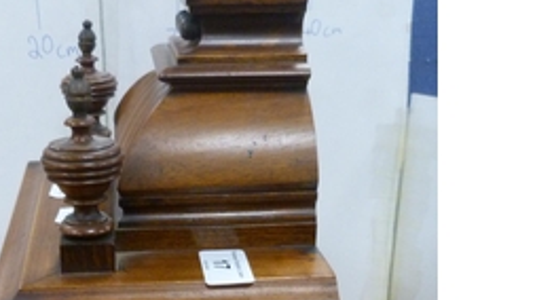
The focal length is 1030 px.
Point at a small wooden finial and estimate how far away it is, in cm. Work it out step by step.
Pixel: (83, 163)
Edge pixels: (77, 66), (87, 237)
Span in the image = sqrt((87 - 77)^2 + (237 - 66)^2) = 171 px
True span ≈ 8.0 cm
Distance from the camera = focal length * true span / span in the image = 1030 * 8.0 / 171 = 48.2 cm
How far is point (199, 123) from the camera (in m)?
0.51
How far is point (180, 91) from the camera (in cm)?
51.5
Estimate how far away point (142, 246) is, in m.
0.52
